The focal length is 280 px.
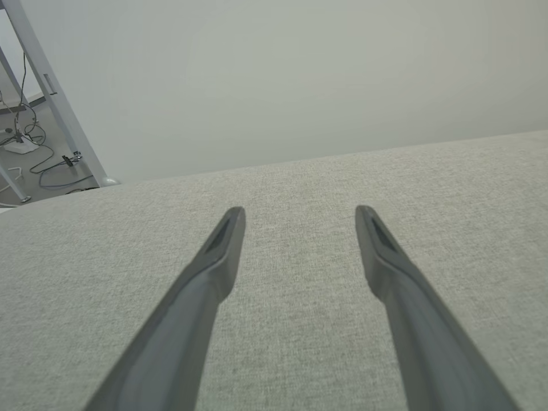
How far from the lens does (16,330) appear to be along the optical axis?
0.173 meters

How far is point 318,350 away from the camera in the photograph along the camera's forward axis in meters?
0.136

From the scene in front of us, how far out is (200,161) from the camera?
1.856 ft

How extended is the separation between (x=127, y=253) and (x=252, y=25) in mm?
383

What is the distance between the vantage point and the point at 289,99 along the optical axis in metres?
0.487

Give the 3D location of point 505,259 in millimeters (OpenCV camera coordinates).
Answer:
(141, 33, 160)

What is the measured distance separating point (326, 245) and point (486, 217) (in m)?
0.118

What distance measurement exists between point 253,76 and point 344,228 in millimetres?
362

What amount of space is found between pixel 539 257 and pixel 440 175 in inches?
4.18

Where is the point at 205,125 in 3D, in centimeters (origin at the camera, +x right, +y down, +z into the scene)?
(-12.7, -14.9, 52.0)

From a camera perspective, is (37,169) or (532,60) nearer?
(532,60)

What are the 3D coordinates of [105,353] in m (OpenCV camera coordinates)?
(-0.090, 0.079, 0.153)

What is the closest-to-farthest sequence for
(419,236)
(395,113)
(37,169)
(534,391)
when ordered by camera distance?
(534,391), (419,236), (395,113), (37,169)

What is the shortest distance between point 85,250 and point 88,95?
0.391 metres

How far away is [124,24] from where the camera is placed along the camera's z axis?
42.1cm

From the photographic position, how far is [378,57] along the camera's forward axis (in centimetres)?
44.3

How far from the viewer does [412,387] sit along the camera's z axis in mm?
60

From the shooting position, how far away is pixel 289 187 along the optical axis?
0.262 meters

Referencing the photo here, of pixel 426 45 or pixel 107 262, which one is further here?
pixel 426 45

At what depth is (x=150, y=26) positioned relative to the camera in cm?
42.2

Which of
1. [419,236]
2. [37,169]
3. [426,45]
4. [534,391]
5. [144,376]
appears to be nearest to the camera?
[144,376]

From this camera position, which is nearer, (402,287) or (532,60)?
(402,287)

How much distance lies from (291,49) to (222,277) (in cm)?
45.3
